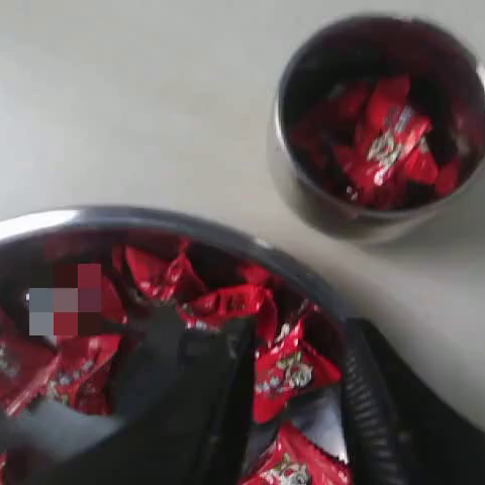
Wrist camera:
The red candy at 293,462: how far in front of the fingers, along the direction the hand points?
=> 0.044 metres
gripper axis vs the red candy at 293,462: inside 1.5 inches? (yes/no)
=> no
